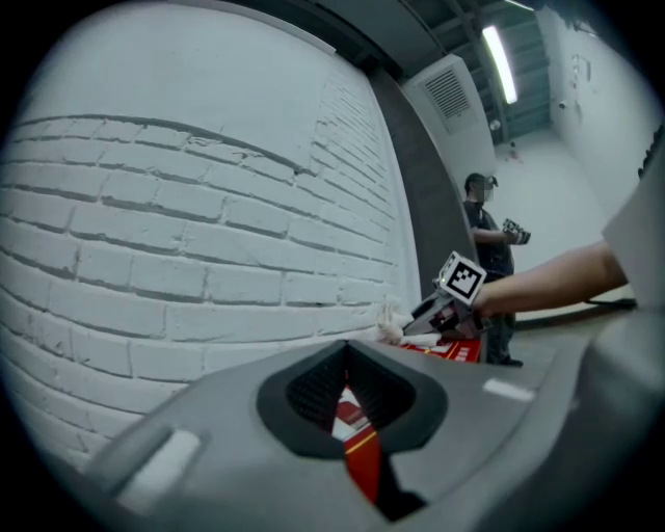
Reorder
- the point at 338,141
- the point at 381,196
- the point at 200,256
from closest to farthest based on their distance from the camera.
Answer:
the point at 200,256, the point at 338,141, the point at 381,196

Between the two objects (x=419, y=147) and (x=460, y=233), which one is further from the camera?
(x=419, y=147)

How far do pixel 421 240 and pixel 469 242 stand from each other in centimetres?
17.1

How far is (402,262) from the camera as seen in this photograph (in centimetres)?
54.9

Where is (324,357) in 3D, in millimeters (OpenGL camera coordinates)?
(-9, -54, -83)

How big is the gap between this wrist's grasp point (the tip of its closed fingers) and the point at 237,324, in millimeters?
194

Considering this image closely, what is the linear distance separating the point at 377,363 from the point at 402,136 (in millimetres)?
971

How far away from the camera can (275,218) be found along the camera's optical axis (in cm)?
27.5

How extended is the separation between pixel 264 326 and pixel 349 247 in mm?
260

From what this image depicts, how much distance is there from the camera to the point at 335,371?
90 mm

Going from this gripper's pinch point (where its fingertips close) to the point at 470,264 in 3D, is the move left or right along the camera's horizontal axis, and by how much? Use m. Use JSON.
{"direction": "right", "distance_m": 0.212}

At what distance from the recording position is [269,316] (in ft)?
0.793

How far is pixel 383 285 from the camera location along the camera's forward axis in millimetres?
461

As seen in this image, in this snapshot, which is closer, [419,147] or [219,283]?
[219,283]

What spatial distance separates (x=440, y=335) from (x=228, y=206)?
476mm

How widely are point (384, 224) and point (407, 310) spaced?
12.15 inches

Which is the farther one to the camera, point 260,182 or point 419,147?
point 419,147

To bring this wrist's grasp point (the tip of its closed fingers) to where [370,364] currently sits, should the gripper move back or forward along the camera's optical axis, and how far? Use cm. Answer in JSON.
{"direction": "back", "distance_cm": 2.9}

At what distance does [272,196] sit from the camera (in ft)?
0.901

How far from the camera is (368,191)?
1.591 ft

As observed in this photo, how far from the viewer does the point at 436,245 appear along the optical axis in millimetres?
502

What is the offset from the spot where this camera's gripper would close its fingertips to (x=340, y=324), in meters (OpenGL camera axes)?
(-0.007, -0.079, -0.225)

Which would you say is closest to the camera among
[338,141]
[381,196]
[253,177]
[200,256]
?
[200,256]

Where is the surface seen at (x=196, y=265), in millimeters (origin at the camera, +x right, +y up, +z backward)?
(-207, 0, -181)

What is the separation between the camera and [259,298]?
0.236m

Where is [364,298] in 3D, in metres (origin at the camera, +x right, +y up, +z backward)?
(0.063, -0.087, -0.398)

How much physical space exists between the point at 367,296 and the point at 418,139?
2.503 feet
